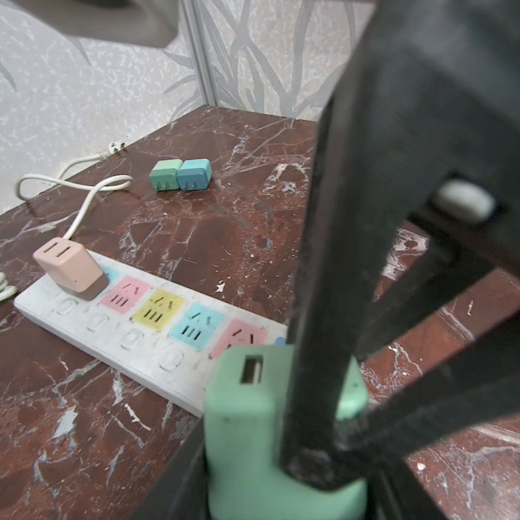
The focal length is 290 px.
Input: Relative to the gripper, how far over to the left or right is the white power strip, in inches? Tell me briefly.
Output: Laterally, the white power strip lies away from the gripper tips by 4.1 inches left.
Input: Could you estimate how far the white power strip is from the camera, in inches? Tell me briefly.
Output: Along the camera's viewing axis, the white power strip is 9.5 inches out.
